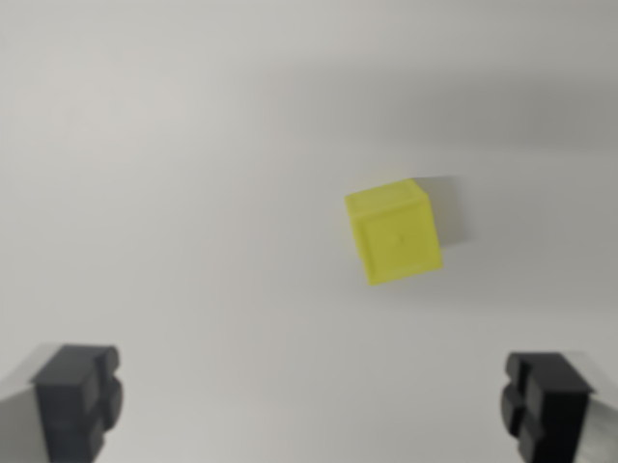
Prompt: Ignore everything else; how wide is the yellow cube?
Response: 5.4 centimeters

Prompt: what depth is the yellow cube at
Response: 33.3 centimeters

